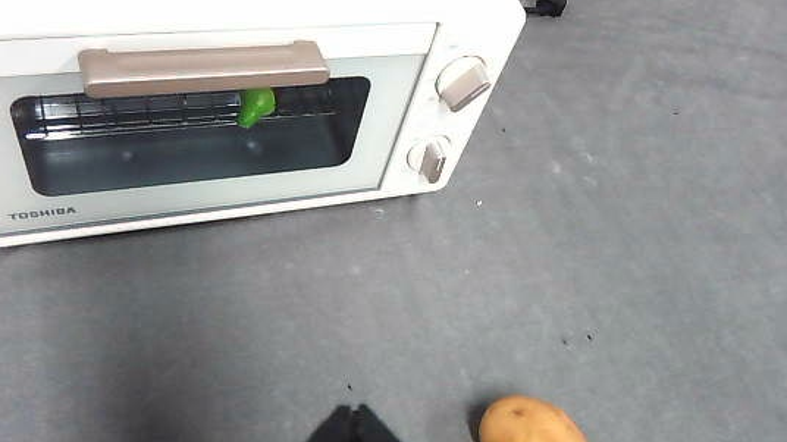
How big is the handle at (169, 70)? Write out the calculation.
Physical span ≈ 13.3 cm
Opposite edges: (83, 73), (327, 65)
Apparent span = √((327 − 83)² + (73 − 65)²) = 244 px
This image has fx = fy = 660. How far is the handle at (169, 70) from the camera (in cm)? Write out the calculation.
Distance = focal length × physical span / apparent span = 660 × 13.3 / 244 = 36.0 cm
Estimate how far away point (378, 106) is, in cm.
47.4
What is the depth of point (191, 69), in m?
0.364
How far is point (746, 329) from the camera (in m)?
0.607
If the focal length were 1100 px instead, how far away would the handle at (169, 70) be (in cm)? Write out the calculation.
Distance = focal length × physical span / apparent span = 1100 × 13.3 / 244 = 60.0 cm
